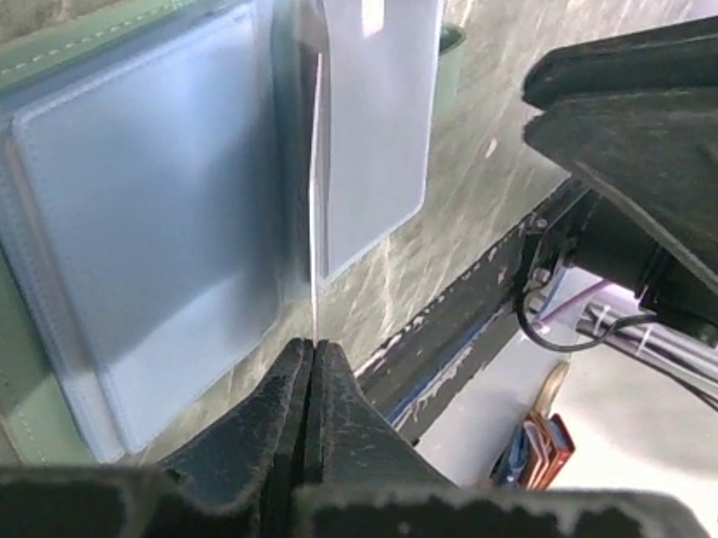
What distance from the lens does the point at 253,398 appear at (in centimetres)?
10.8

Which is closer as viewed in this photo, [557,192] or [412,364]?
[412,364]

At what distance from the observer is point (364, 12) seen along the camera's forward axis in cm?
16.2

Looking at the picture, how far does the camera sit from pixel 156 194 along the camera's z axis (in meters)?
0.13

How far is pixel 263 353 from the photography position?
215 millimetres

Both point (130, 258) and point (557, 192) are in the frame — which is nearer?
point (130, 258)

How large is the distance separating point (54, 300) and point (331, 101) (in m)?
0.08

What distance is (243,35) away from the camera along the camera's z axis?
13.4cm

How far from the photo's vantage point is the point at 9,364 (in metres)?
0.13

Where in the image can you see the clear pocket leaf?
(314, 199)

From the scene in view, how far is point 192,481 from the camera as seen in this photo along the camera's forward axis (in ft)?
0.25

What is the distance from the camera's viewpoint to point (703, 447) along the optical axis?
1.07 m

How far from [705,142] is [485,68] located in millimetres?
138

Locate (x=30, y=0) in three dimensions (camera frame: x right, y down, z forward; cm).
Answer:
(-5.2, -4.2, 10.5)

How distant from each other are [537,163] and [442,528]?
376 millimetres

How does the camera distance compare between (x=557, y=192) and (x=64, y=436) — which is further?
(x=557, y=192)

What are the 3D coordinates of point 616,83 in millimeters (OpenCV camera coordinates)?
(59, -42, 156)

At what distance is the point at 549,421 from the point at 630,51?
71.6 cm
